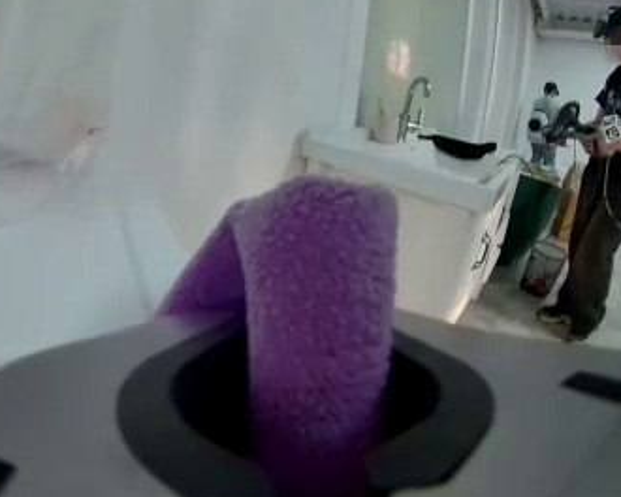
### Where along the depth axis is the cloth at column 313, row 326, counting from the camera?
About 7.1 cm

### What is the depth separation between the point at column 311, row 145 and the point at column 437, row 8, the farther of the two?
About 43.4 cm

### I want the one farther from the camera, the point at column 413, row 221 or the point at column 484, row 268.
The point at column 484, row 268

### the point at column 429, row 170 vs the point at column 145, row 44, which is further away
The point at column 429, row 170

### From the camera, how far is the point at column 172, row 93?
About 46.8 cm

